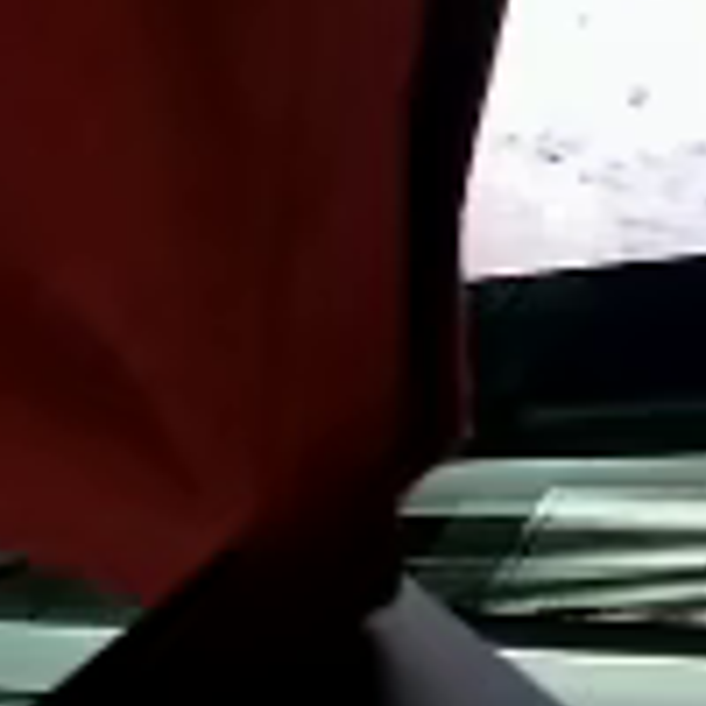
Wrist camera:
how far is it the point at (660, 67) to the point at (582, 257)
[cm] 3.8
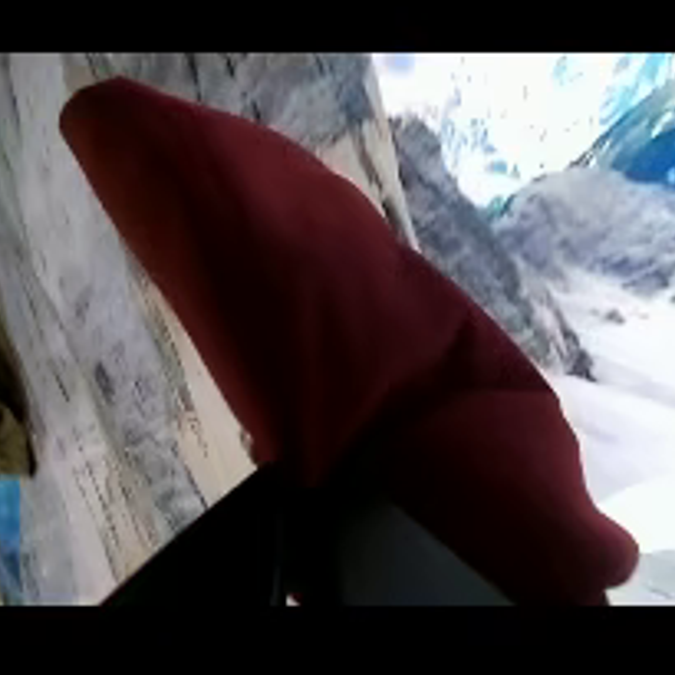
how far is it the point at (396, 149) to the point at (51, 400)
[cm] 41.5
